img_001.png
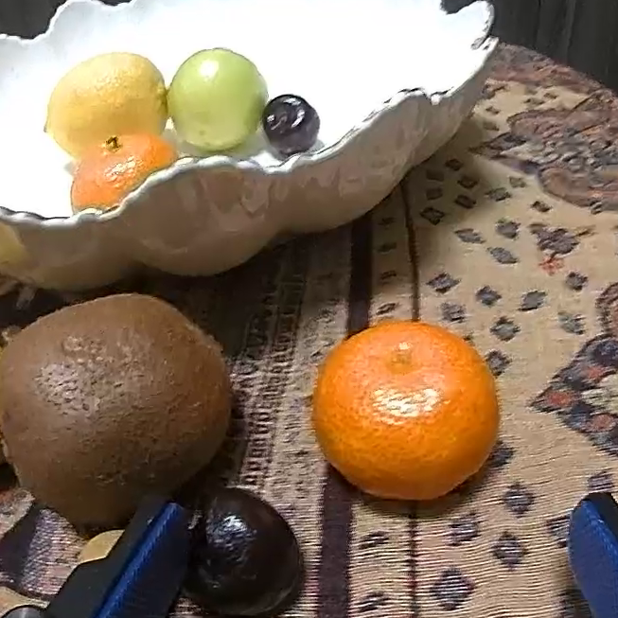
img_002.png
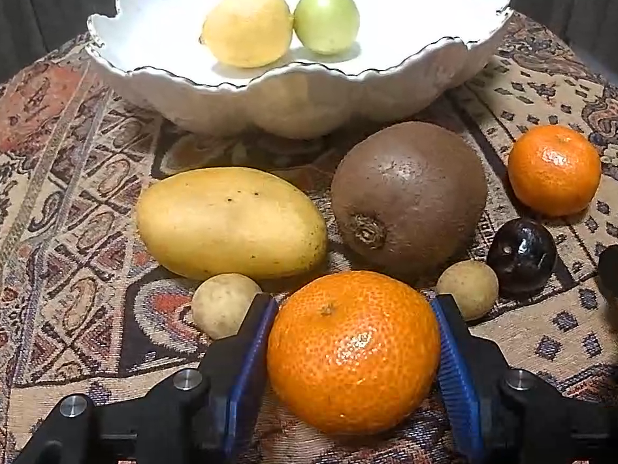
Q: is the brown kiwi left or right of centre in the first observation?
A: left
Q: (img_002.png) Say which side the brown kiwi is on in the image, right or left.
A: right
